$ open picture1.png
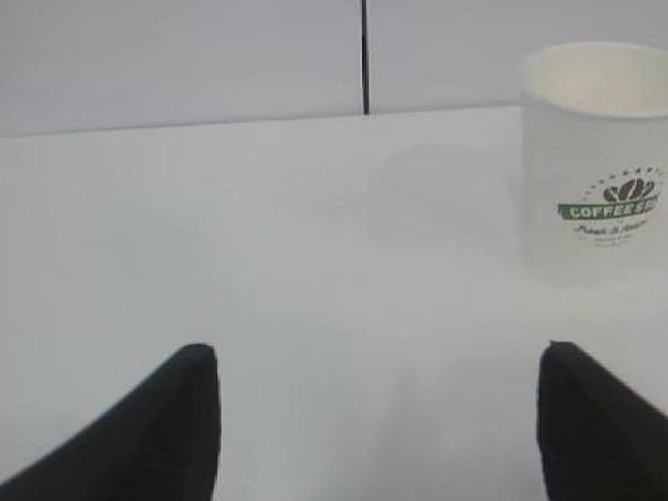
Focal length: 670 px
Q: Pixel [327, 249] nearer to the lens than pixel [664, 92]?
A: no
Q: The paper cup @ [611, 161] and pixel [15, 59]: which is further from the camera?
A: pixel [15, 59]
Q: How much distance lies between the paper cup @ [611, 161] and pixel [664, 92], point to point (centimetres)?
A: 6.3 centimetres
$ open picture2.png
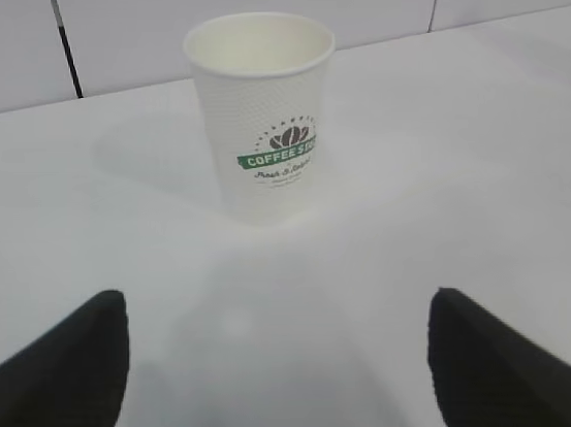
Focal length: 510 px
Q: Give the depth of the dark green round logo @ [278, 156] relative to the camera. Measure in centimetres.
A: 29.8 centimetres
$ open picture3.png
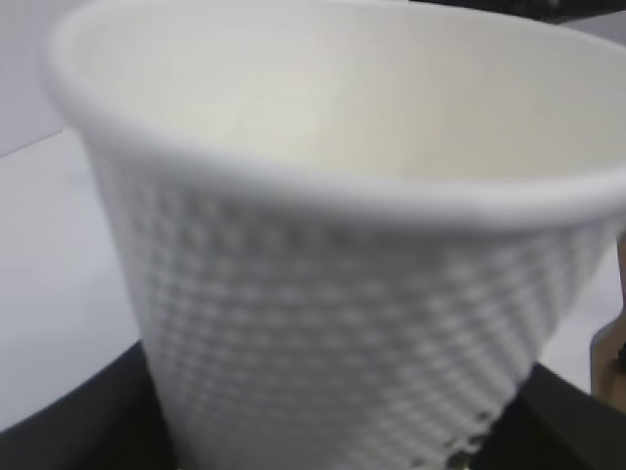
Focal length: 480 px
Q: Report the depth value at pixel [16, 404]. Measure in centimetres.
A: 27.3 centimetres
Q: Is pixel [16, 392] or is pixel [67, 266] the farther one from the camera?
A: pixel [67, 266]
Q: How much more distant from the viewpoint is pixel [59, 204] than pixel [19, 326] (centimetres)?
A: 12.5 centimetres
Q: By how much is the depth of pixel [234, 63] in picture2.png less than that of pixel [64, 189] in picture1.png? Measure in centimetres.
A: 15.3 centimetres
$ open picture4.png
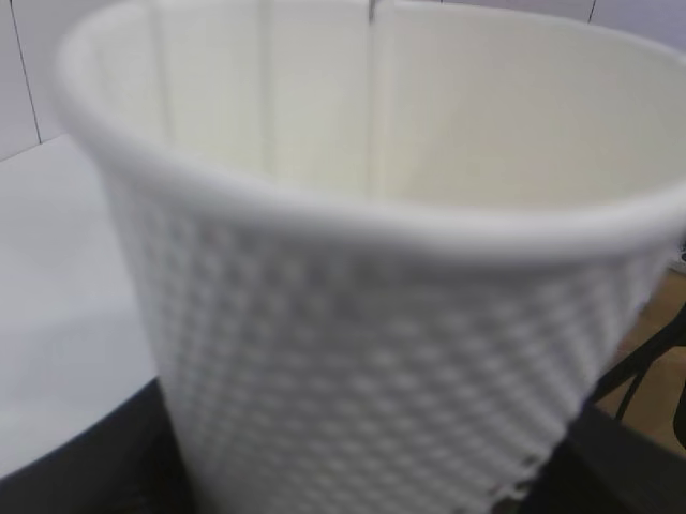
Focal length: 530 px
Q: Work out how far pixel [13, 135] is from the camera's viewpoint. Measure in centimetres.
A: 52.1 centimetres
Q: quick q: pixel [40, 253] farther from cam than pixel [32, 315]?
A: yes
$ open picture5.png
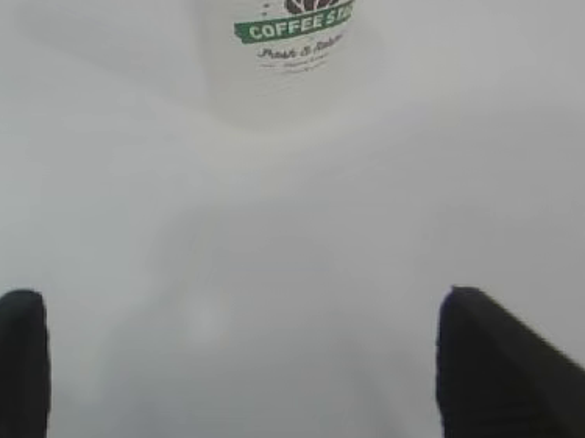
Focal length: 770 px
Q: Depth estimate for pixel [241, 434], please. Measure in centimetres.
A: 24.1 centimetres
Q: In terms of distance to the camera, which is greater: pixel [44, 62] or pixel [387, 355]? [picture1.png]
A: pixel [44, 62]
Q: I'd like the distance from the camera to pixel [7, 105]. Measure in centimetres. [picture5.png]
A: 34.8 centimetres
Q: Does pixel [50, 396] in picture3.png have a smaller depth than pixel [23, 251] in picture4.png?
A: yes
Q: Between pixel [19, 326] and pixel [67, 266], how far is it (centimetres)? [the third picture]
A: 6.3 centimetres
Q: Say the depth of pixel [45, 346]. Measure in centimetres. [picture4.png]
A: 33.9 centimetres
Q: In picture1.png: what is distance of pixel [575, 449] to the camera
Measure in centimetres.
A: 9.9 centimetres
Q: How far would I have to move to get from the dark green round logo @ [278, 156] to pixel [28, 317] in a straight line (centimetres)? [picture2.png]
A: 16.6 centimetres
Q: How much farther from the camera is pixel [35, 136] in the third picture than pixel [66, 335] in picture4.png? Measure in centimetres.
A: 19.9 centimetres
